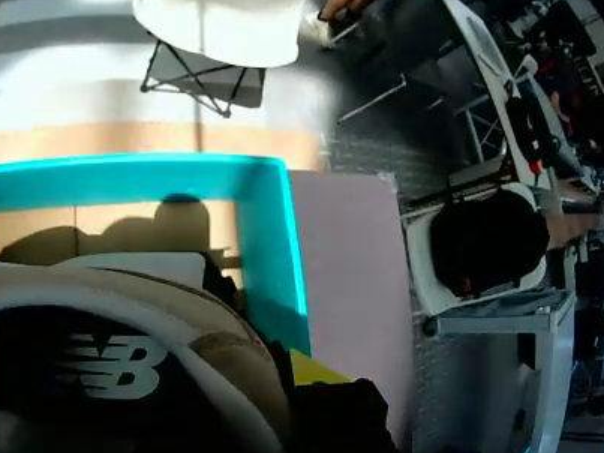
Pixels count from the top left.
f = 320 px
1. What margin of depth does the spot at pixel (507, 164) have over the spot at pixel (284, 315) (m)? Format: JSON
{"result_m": 0.96}
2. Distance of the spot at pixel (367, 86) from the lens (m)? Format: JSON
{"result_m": 1.81}
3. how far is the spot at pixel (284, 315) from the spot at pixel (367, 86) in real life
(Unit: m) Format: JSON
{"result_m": 1.84}
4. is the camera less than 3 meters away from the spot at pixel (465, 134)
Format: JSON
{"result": true}
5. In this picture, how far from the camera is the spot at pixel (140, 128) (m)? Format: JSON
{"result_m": 1.09}
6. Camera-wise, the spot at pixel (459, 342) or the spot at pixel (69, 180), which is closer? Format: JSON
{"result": "spot at pixel (69, 180)"}
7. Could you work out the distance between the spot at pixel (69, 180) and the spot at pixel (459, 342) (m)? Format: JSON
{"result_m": 2.23}
